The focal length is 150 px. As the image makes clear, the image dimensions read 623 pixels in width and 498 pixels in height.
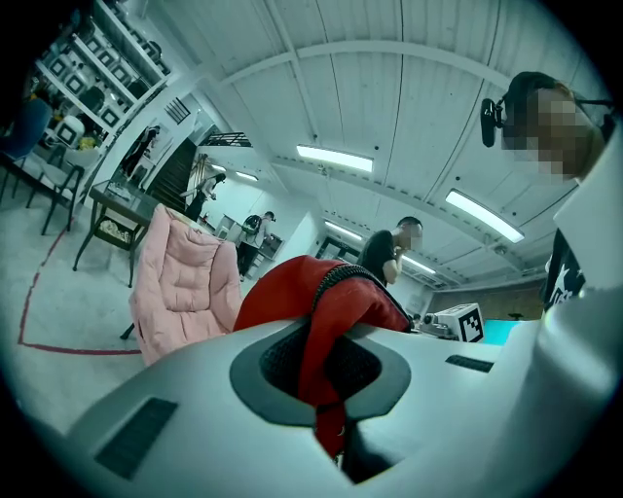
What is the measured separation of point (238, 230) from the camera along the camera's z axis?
13.532 feet

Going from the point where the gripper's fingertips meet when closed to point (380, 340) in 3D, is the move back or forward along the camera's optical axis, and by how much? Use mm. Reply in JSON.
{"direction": "back", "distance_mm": 42}

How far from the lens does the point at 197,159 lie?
460.2 cm

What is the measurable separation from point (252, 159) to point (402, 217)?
4.514 metres

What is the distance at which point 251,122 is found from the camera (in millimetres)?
2348

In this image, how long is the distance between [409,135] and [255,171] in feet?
15.622

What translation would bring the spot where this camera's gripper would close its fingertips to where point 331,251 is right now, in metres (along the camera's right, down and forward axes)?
(0.685, 0.121, 5.253)

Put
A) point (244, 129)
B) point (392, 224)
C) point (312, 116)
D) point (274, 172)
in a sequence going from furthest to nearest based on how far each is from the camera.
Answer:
point (274, 172), point (392, 224), point (244, 129), point (312, 116)

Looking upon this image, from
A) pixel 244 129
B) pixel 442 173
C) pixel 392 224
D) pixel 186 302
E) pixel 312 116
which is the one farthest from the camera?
pixel 392 224

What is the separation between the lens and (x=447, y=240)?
2482mm

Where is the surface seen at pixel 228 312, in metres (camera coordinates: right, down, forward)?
(-0.498, 0.392, 0.755)

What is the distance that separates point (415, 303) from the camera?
4.286 meters

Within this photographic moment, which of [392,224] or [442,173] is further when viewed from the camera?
[392,224]

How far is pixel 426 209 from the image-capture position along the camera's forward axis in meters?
2.063

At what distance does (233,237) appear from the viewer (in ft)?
13.347

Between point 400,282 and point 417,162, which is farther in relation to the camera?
point 400,282

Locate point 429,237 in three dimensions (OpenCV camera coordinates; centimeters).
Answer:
(266.4, -20.3, 282.0)

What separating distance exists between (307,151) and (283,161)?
4.712ft

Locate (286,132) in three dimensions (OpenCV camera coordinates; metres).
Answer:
(-0.498, -2.190, 2.375)

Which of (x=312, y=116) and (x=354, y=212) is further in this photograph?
(x=354, y=212)

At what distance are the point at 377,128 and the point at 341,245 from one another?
4.149 m

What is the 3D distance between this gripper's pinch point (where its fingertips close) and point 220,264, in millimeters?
1066

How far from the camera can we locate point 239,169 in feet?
15.848

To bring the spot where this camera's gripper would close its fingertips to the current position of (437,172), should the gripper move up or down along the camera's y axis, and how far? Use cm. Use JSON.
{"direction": "up", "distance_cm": 106.0}

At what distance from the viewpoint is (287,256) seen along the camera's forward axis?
426.0 centimetres

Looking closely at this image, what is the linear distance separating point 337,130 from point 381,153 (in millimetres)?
734

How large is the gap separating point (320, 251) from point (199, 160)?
617.8cm
